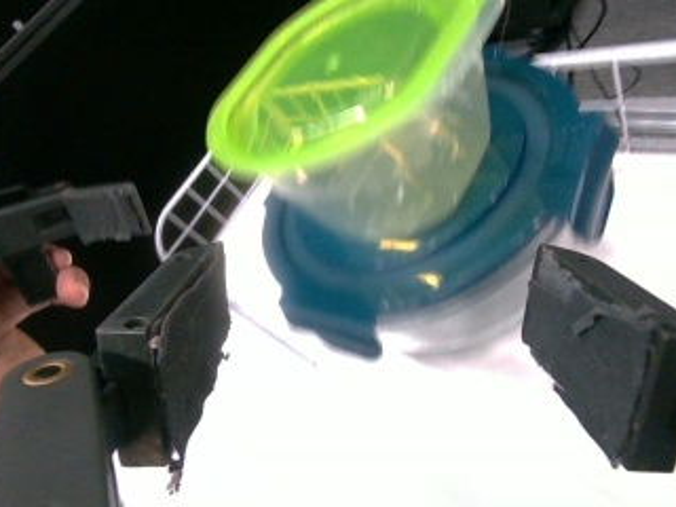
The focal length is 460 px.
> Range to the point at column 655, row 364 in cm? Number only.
6.7
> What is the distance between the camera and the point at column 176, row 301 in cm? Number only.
7.7
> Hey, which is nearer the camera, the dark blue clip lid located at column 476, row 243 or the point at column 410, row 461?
dark blue clip lid located at column 476, row 243
